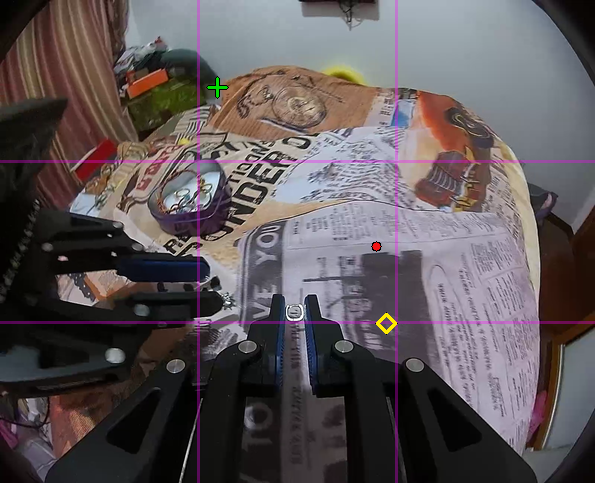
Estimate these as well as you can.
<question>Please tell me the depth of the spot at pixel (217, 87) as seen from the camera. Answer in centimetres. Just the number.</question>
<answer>136.9</answer>
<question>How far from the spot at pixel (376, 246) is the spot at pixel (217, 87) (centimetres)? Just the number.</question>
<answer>179.6</answer>
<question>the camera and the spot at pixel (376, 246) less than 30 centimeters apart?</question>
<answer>Yep.</answer>
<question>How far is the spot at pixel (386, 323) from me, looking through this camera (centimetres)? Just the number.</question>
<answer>14.0</answer>
